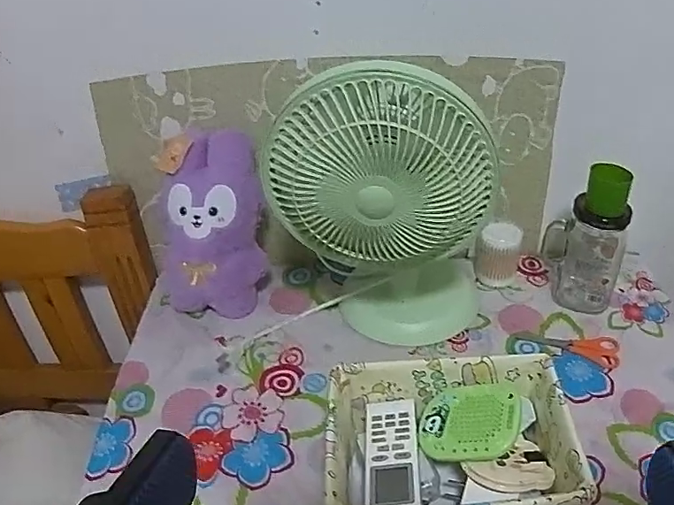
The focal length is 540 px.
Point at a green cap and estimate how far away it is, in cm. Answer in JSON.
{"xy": [609, 189], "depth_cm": 57.6}
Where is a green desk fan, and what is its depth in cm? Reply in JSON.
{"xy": [385, 191], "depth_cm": 45.5}
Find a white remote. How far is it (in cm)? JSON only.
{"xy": [389, 453], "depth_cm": 43.1}
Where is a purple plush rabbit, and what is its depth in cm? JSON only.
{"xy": [212, 227], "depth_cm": 59.9}
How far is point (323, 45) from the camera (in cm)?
58.0
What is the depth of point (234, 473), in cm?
47.2
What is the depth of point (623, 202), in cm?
58.5
